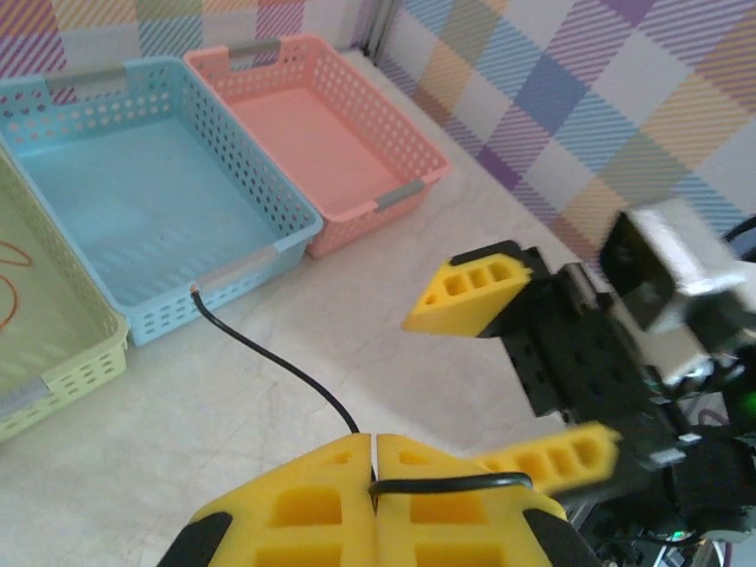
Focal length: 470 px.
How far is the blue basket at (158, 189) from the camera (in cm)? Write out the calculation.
Real span ≈ 28.9 cm
Edges: (88, 70), (237, 296)
Span in pixels = √((237 − 88)² + (296 − 70)²) = 271 px
Distance from the camera = focal length × real span ÷ span in pixels = 470 × 28.9 ÷ 271 = 50.1 cm
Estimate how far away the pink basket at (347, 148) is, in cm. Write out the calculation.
Real span ≈ 29.3 cm
Edges: (270, 39), (388, 221)
Span in pixels = √((388 − 270)² + (221 − 39)²) = 217 px
Distance from the camera = focal length × real span ÷ span in pixels = 470 × 29.3 ÷ 217 = 63.5 cm
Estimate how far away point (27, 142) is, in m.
0.489
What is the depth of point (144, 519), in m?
0.358
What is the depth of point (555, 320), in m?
0.238
